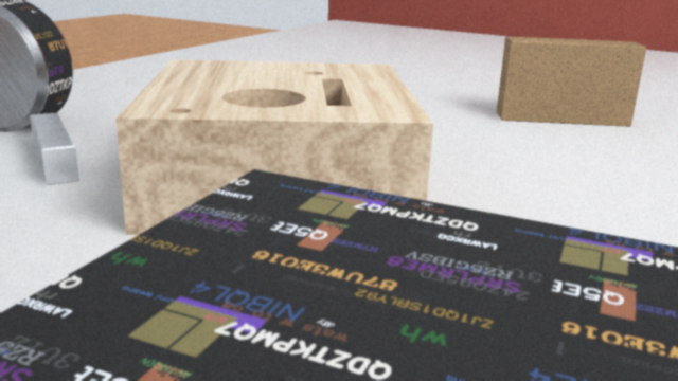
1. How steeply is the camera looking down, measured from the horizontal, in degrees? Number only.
21
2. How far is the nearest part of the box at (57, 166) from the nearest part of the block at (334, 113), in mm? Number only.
40
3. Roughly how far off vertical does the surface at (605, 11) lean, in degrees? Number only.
0
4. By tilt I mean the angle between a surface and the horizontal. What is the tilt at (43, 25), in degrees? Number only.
50
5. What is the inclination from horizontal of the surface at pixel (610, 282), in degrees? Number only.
0
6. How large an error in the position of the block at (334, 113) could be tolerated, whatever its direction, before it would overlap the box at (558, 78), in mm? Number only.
124
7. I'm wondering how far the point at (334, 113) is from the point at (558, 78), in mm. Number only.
269
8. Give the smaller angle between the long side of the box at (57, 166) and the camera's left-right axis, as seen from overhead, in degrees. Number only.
62
